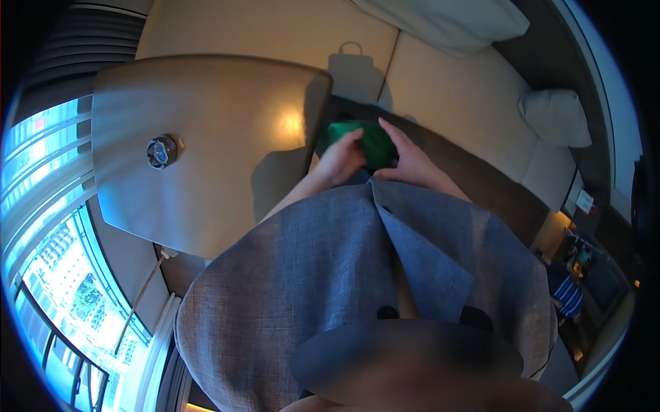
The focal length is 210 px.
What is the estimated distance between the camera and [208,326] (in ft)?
0.467

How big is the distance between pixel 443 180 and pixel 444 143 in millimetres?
1109

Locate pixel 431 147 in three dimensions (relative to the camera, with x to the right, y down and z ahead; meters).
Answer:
(0.681, -0.396, 1.203)

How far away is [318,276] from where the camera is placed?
18.1 cm

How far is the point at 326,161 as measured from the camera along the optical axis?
0.359 metres

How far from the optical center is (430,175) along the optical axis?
340 mm

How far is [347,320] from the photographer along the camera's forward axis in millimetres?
133

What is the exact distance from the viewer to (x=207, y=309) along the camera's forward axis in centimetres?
15.1

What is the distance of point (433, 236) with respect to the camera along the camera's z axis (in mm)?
182

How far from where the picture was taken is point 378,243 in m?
0.186

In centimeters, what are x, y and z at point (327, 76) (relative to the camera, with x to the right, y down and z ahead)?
(0.5, -28.0, 38.4)

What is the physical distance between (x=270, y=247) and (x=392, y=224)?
121 mm

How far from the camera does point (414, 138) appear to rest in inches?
46.63

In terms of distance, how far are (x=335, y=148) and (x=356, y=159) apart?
0.180 ft

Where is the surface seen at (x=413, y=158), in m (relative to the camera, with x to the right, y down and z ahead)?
(0.156, -0.088, 0.345)

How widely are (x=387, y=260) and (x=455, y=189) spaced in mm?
246
